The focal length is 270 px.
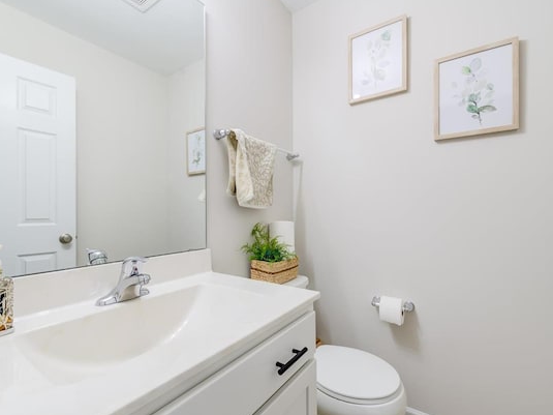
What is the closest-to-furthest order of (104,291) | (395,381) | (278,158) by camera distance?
(104,291)
(395,381)
(278,158)

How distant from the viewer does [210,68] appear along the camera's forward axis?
116 centimetres

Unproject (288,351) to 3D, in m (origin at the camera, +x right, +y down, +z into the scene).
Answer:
(0.03, 0.35, 0.65)

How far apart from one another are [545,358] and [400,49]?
1423mm

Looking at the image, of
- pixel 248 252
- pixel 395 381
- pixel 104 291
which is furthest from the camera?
pixel 248 252

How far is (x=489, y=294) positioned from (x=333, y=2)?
5.38ft

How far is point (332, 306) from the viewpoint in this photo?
1.51m

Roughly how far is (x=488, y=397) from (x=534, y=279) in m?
0.53

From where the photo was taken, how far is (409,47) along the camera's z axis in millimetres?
1276

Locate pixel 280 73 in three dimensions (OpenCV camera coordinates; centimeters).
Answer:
(3, -77, 157)

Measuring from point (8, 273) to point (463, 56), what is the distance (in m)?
1.70

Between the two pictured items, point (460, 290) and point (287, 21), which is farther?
point (287, 21)

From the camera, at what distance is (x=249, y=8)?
4.48 ft

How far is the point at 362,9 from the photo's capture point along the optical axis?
140 cm

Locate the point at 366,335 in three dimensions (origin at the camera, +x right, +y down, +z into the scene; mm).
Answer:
(469, 667, 1389)

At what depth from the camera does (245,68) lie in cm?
134

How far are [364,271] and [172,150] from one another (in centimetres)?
108

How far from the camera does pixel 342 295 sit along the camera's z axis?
4.81 feet

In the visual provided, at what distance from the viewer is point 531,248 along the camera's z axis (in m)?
1.03

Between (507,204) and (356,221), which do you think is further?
(356,221)

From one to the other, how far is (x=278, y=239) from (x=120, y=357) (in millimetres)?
844

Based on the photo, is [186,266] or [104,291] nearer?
[104,291]

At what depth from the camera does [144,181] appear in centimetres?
93
